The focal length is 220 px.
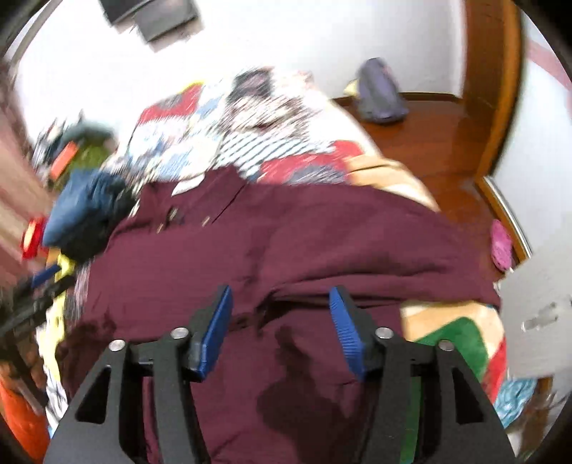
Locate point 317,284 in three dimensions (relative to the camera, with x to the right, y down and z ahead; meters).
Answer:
(0.040, 0.050, 0.224)

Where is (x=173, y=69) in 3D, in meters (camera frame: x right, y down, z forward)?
(-0.725, -1.143, 1.058)

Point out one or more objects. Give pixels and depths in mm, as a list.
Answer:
- dark bag (380,92): 1067 mm

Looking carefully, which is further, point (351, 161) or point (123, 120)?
point (123, 120)

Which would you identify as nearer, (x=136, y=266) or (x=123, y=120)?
(x=136, y=266)

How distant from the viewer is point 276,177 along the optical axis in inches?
15.21

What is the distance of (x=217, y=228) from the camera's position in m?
0.324

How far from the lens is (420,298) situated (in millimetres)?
200

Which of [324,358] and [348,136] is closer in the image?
[324,358]

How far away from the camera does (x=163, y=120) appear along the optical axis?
63.5 centimetres

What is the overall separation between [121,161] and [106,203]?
0.303 meters

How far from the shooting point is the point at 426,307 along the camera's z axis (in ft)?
0.656

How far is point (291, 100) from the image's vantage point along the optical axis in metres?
0.547

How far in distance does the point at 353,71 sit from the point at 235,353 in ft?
5.615

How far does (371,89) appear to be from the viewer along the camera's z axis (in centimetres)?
109.0

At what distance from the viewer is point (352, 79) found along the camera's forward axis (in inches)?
48.34

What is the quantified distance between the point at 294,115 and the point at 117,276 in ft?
1.793

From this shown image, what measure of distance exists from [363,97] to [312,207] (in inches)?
51.15
